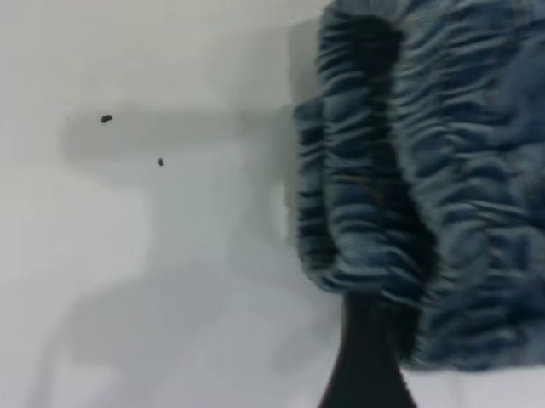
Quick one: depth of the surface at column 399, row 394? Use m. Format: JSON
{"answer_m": 0.085}
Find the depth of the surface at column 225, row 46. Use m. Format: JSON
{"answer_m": 0.281}
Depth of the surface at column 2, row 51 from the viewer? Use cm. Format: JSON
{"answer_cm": 27.1}
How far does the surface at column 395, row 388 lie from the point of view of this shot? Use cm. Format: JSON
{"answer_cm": 8.7}
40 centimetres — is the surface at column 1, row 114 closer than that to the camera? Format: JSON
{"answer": true}
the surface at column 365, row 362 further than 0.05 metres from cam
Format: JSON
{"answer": true}
